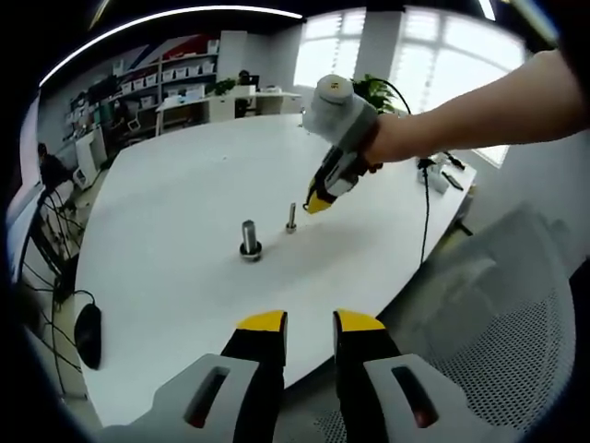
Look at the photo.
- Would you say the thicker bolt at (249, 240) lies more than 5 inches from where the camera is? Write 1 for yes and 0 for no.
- 1
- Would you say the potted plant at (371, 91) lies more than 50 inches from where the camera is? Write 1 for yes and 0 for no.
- 0
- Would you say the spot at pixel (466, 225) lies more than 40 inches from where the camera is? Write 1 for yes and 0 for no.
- 1
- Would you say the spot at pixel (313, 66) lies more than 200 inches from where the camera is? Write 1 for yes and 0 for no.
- 0
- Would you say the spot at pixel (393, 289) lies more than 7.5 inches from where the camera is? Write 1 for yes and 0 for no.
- 1
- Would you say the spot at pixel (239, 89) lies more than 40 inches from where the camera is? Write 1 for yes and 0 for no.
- 1
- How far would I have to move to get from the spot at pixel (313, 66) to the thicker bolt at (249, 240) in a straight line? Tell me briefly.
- About 160.7 inches.
